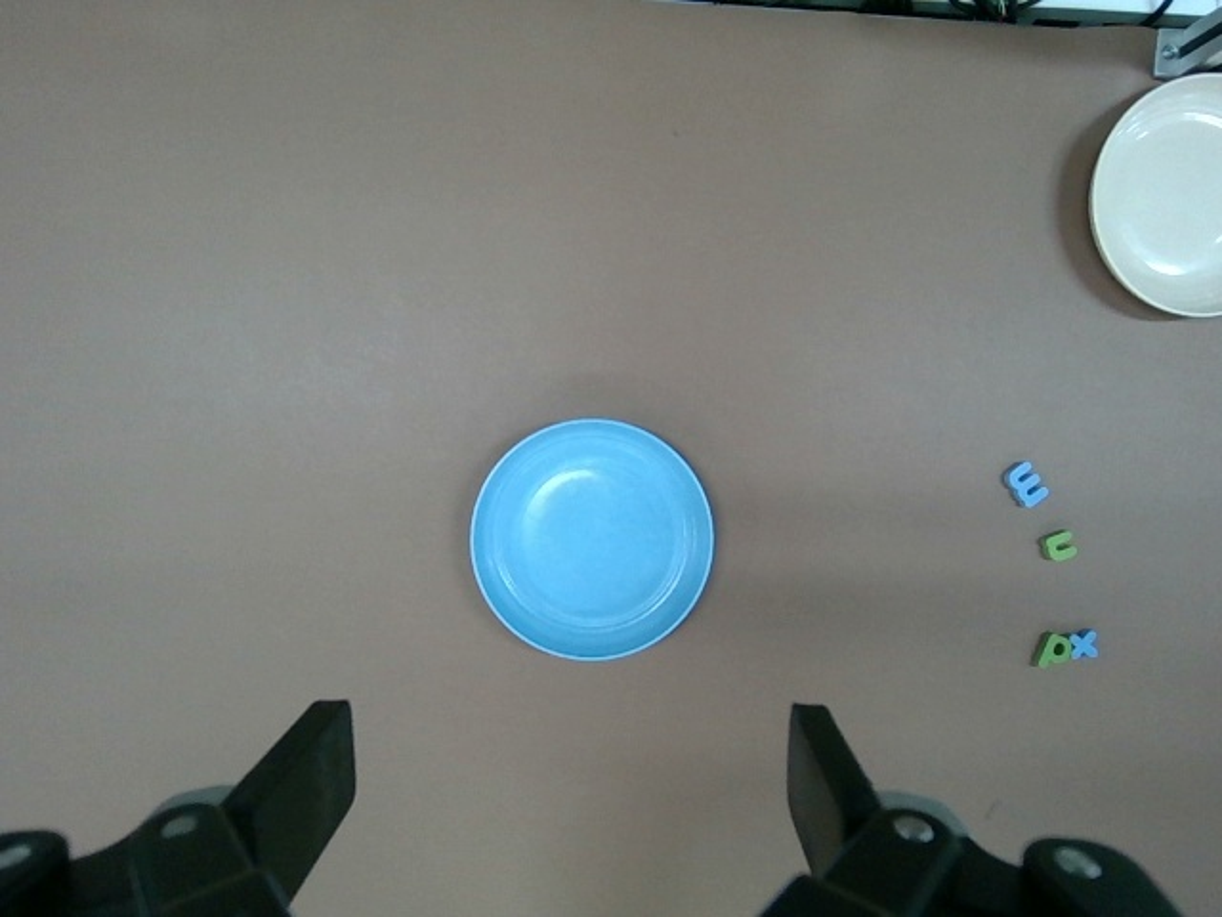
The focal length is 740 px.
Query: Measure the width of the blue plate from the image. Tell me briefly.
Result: Approximately 0.199 metres.
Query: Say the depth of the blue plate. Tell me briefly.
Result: About 0.628 metres.
